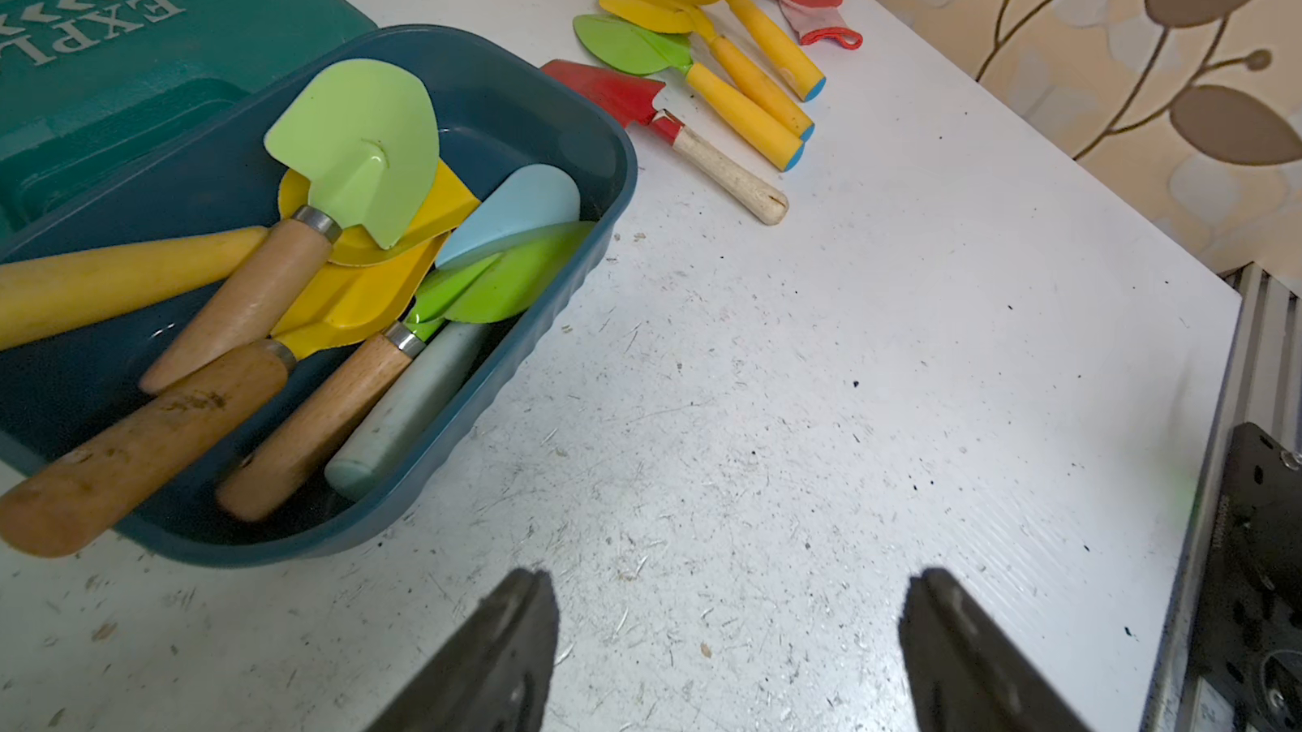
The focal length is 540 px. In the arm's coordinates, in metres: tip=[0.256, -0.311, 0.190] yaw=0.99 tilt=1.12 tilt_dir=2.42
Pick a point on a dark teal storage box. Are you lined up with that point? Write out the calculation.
Dark teal storage box: pixel (552, 129)
Going straight down, the gripper lands at: (619, 663)
Offset right in the image ≈ -0.076 m
Offset up in the image ≈ 0.248 m
Image right, in the arm's axes = (cos(yaw), sin(yaw)) = (cos(0.99), sin(0.99)) = (0.549, 0.836)
Image up, in the arm's axes = (-sin(yaw), cos(yaw)) = (-0.836, 0.549)
Move = offset right × image right + offset up × image up = -0.076 × (0.549, 0.836) + 0.248 × (-0.836, 0.549) = (-0.249, 0.073) m
Target = tip + move = (0.256, -0.311) + (-0.249, 0.073) = (0.007, -0.238) m
Length of the move = √((-0.249)² + 0.073²) = 0.259 m
Lined up (within 0.02 m)? 0.259 ≥ 0.02, so no
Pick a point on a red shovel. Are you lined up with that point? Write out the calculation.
Red shovel: pixel (628, 95)
Going straight down, the gripper lands at: (619, 663)
Offset right in the image ≈ -0.035 m
Offset up in the image ≈ 0.312 m
Image right, in the arm's axes = (cos(yaw), sin(yaw)) = (cos(0.99), sin(0.99)) = (0.549, 0.836)
Image up, in the arm's axes = (-sin(yaw), cos(yaw)) = (-0.836, 0.549)
Move = offset right × image right + offset up × image up = -0.035 × (0.549, 0.836) + 0.312 × (-0.836, 0.549) = (-0.280, 0.142) m
Target = tip + move = (0.256, -0.311) + (-0.280, 0.142) = (-0.024, -0.169) m
Length of the move = √((-0.280)² + 0.142²) = 0.314 m
Lined up (within 0.02 m)? 0.314 ≥ 0.02, so no
